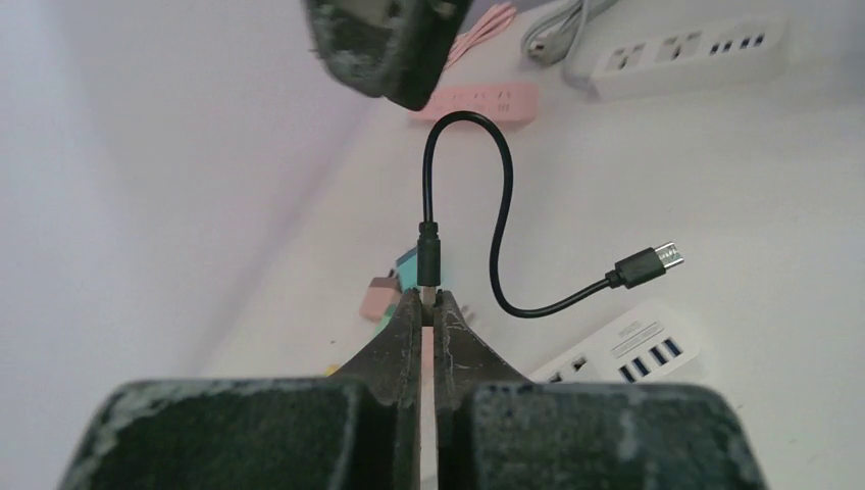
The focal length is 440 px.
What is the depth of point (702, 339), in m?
0.283
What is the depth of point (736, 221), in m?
0.311
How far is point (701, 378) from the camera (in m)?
0.269
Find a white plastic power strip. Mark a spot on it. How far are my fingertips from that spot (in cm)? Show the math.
Where the fingertips would meet: at (430, 299), depth ≈ 14.9 cm
White plastic power strip: at (728, 51), depth ≈ 35.9 cm
Ahead = object depth - fingertip depth = 35.9 - 14.9 = 21.0 cm
Right of the fingertips ≈ 24.5 cm
Down from the fingertips ≈ -17.9 cm
Total distance = √(ahead² + right² + down²) = √(21.0² + 24.5² + (-17.9)²) = 36.9 cm
